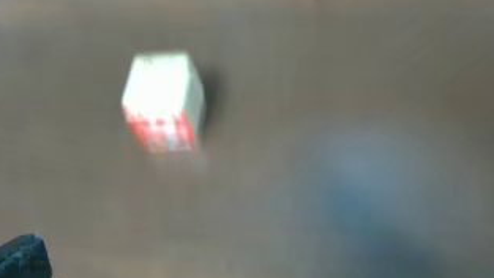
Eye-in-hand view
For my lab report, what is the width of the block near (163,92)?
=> To grasp the block near (163,92), the gripper must open about 39 mm.
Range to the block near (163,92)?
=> The block near (163,92) sits 245 mm from the camera.
